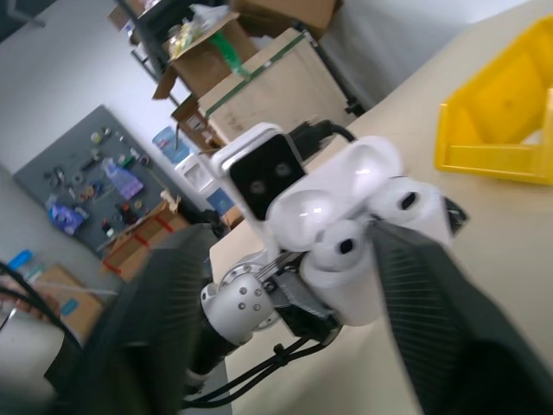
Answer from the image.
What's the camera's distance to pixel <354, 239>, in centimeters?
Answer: About 11.3 cm
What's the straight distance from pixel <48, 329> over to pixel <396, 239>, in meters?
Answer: About 0.288 m
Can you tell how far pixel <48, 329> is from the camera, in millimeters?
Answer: About 264 mm
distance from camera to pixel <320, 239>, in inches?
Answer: About 4.6 in
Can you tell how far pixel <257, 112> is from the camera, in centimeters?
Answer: About 99.6 cm
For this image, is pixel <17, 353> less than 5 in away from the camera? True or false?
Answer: False
